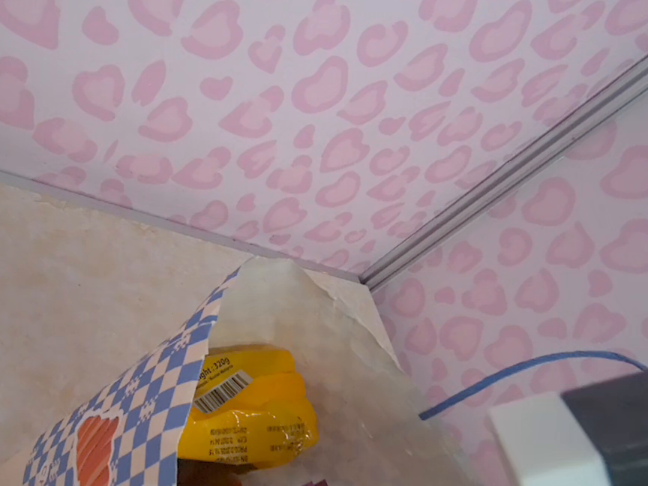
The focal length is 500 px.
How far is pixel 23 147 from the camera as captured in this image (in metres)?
0.533

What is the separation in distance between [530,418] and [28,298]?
462 mm

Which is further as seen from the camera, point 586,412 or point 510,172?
point 510,172

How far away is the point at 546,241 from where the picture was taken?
2.934ft

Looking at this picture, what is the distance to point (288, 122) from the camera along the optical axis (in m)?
0.677

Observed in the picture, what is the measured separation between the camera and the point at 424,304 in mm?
999

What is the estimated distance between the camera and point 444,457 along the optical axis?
0.341m

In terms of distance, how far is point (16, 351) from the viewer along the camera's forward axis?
1.353ft

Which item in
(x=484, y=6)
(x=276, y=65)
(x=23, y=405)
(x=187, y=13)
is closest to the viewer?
(x=23, y=405)

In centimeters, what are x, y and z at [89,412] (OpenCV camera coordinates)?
(-12.3, 8.3, 23.7)

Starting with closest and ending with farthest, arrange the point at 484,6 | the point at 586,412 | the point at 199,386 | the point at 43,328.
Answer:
the point at 586,412 < the point at 199,386 < the point at 43,328 < the point at 484,6

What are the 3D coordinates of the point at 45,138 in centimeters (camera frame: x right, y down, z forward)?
(-31.9, -11.4, 53.8)

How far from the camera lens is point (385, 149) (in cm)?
79.5

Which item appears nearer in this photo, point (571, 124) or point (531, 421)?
point (531, 421)

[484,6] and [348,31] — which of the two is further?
[484,6]

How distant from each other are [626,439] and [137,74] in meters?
0.528

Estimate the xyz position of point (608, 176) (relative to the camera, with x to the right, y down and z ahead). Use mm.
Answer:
(391, -79, 865)

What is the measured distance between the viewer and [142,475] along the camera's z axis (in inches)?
6.97

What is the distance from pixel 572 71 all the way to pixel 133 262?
25.45 inches

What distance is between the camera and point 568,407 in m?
0.157

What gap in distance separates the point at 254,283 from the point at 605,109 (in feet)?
2.363

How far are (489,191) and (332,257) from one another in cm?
27.1

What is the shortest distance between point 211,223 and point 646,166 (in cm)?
60.8
